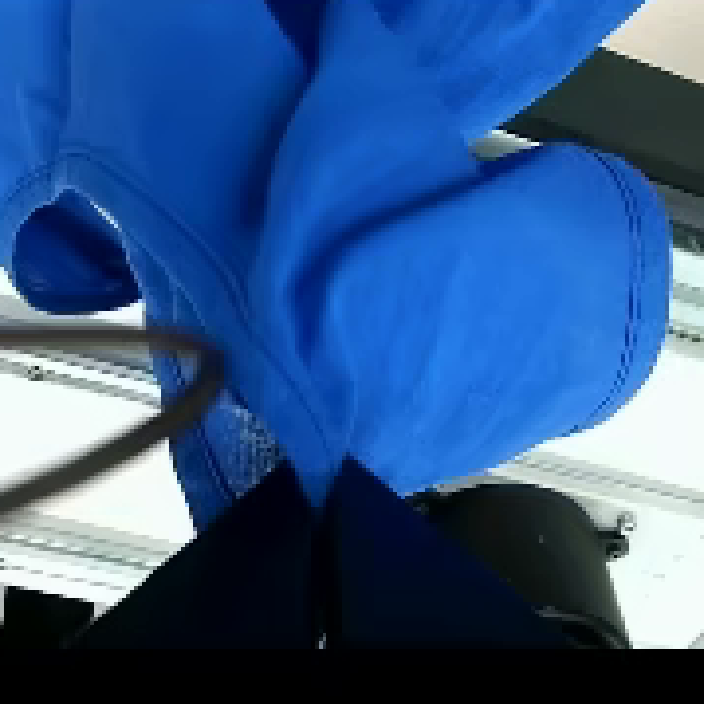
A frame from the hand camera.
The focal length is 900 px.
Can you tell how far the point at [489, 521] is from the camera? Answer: 16.8 inches
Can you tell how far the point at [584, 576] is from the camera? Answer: 16.2 inches
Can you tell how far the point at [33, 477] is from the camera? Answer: 17.8 inches
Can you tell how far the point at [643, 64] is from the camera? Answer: 13.0 inches
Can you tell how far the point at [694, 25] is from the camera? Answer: 12.6 inches
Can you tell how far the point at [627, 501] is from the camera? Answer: 18.0 inches
